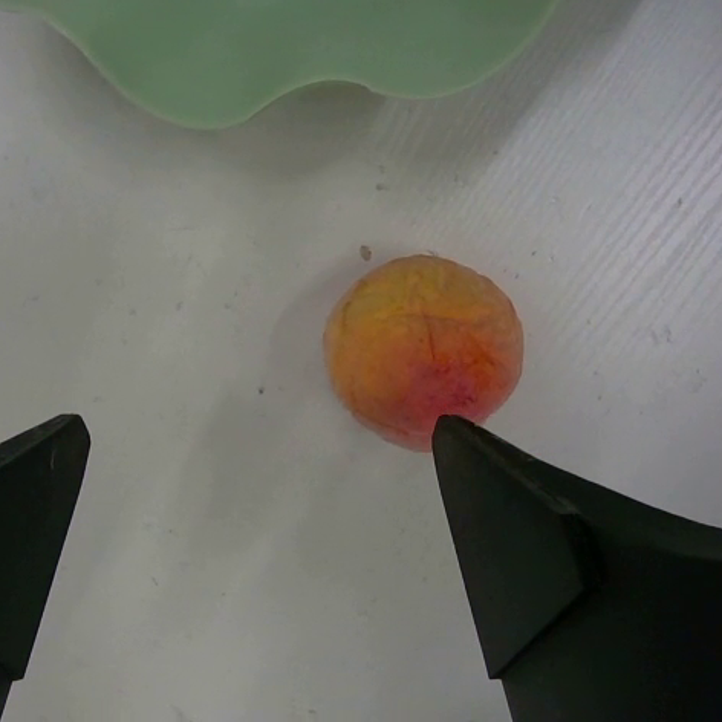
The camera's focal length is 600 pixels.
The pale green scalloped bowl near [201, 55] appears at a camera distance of seven inches.
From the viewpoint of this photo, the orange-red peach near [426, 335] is seven inches away.
